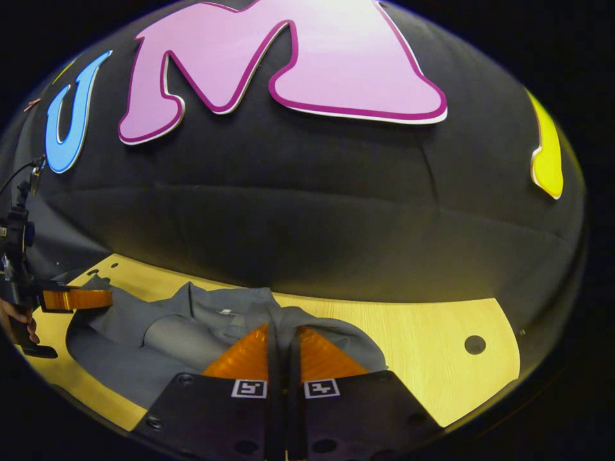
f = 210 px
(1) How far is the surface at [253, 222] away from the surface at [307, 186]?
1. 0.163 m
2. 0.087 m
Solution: 2
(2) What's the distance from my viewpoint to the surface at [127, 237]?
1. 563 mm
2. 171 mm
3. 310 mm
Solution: 3
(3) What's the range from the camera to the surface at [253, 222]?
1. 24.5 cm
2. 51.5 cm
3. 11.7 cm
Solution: 1
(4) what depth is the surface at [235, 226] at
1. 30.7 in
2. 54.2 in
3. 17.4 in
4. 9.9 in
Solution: 4
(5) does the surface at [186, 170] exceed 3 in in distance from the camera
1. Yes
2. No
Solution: 1
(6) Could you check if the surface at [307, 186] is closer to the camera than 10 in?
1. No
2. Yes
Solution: 2
